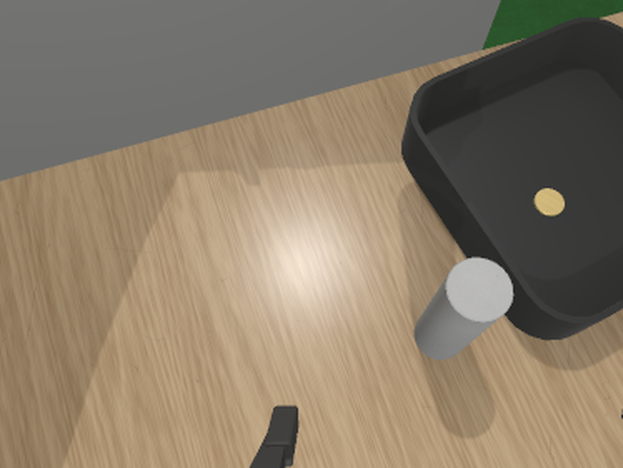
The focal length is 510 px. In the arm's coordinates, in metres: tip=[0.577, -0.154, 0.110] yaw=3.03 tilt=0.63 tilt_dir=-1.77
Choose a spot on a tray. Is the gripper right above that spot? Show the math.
Tray: pixel (595, 155)
Where the gripper would land, going straight down: (388, 440)
Gap right in the picture ≈ 0.151 m
Gap up in the picture ≈ 0.184 m
Picture right, in the arm's axes = (cos(yaw), sin(yaw)) = (cos(3.03), sin(3.03)) = (-0.994, 0.111)
Picture up, in the arm's axes = (-sin(yaw), cos(yaw)) = (-0.111, -0.994)
Move = gap right × picture right + gap up × picture up = 0.151 × (-0.994, 0.111) + 0.184 × (-0.111, -0.994) = (-0.171, -0.166) m
Goal = tip + move = (0.577, -0.154) + (-0.171, -0.166) = (0.406, -0.320) m
Distance to move = √((-0.171)² + (-0.166)²) = 0.238 m
Lined up (within 0.02 m)? 0.238 ≥ 0.02, so no
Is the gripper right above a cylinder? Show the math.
Cylinder: pixel (463, 307)
Where the gripper would land, going straight down: (388, 440)
Gap right in the picture ≈ 0.025 m
Gap up in the picture ≈ 0.051 m
Picture right, in the arm's axes = (cos(yaw), sin(yaw)) = (cos(3.03), sin(3.03)) = (-0.994, 0.111)
Picture up, in the arm's axes = (-sin(yaw), cos(yaw)) = (-0.111, -0.994)
Move = gap right × picture right + gap up × picture up = 0.025 × (-0.994, 0.111) + 0.051 × (-0.111, -0.994) = (-0.031, -0.048) m
Goal = tip + move = (0.577, -0.154) + (-0.031, -0.048) = (0.546, -0.202) m
Distance to move = √((-0.031)² + (-0.048)²) = 0.057 m
Lined up (within 0.02 m)? 0.057 ≥ 0.02, so no
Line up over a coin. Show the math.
Coin: pixel (548, 202)
Where the gripper would land, going straight down: (388, 440)
Gap right in the picture ≈ 0.112 m
Gap up in the picture ≈ 0.146 m
Picture right, in the arm's axes = (cos(yaw), sin(yaw)) = (cos(3.03), sin(3.03)) = (-0.994, 0.111)
Picture up, in the arm's axes = (-sin(yaw), cos(yaw)) = (-0.111, -0.994)
Move = gap right × picture right + gap up × picture up = 0.112 × (-0.994, 0.111) + 0.146 × (-0.111, -0.994) = (-0.128, -0.133) m
Goal = tip + move = (0.577, -0.154) + (-0.128, -0.133) = (0.449, -0.287) m
Distance to move = √((-0.128)² + (-0.133)²) = 0.185 m
Lined up already (within 0.02 m)? 0.185 ≥ 0.02, so no
